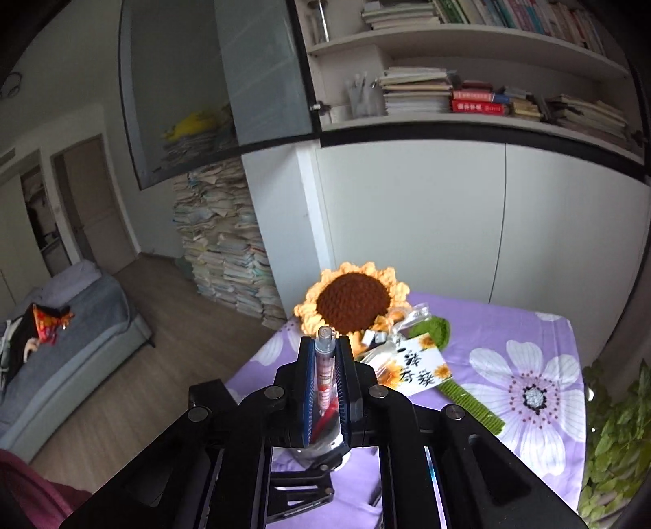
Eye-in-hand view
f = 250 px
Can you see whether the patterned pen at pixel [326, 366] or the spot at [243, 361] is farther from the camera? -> the spot at [243, 361]
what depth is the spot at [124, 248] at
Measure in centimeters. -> roughly 283.4 cm
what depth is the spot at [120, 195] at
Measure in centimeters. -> roughly 259.9 cm
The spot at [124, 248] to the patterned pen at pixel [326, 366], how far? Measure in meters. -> roughly 4.036 m
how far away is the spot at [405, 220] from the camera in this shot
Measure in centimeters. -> roughly 64.6 cm
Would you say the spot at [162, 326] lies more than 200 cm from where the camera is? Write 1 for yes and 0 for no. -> 0
